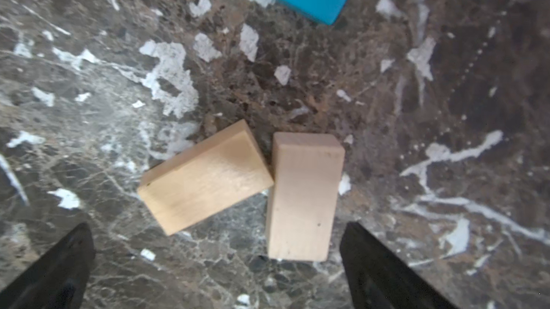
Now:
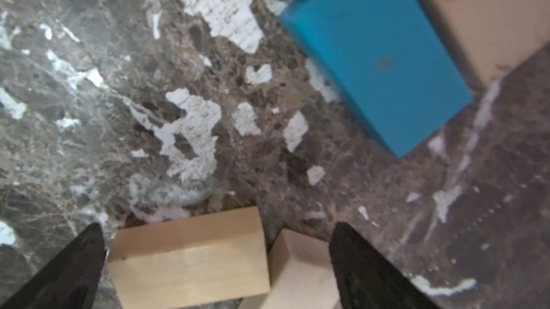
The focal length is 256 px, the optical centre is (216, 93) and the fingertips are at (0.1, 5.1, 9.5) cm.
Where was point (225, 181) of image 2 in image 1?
[210, 106]
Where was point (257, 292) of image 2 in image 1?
[263, 187]
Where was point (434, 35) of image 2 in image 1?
out of view
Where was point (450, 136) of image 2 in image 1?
out of view
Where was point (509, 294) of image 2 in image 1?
out of view
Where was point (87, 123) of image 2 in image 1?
[95, 93]
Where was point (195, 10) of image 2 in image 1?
out of view
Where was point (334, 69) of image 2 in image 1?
out of view
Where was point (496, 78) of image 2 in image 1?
out of view
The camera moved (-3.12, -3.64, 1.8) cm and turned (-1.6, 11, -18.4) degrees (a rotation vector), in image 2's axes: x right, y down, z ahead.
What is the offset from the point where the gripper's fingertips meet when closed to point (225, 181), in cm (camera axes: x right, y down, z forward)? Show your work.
In image 1: (210, 106)
Lens distortion: small
Without the rotation = (210, 106) rotated by (1.6, -11, 18.4) degrees = (158, 89)
Parallax in y = 89 - 181 = -92 px
Pixels from centre = 89 - 93 = -4 px
Depth = (focal length * move down - pixels from centre * move ahead) / parallax = (256 * (-3.64) - (-4) * 1.8) / (-92) = (-931.84 - (-7.2)) / (-92) = -924.64 / (-92) = 10.1 cm
Right of the camera ~ 0.3 cm
Down from the camera ~ 3.3 cm
From the fingertips = (right, down, depth) - fingertips = (0.3, 3.3, 10.1) - (0.1, 5.1, 9.5) = (0.2, -1.8, 0.6) cm
Would the fingertips close on that exact spot? maybe
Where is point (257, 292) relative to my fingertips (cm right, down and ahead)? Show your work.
In image 1: (263, 187)
Lens distortion: small
Without the rotation = (263, 187) rotated by (1.6, -11, 18.4) degrees = (184, 181)
Parallax in y = 181 - 292 = -111 px
Pixels from centre = 181 - 93 = 88 px
Depth = (focal length * move down - pixels from centre * move ahead) / parallax = (256 * (-3.64) - 88 * 1.8) / (-111) = (-931.84 - 158.4) / (-111) = -1090.24 / (-111) = 9.8 cm
Right of the camera ~ 1.5 cm
Down from the camera ~ 7.1 cm
From the fingertips = (right, down, depth) - fingertips = (1.5, 7.1, 9.8) - (0.1, 5.1, 9.5) = (1.4, 2.0, 0.3) cm
Would the fingertips close on that exact spot? no
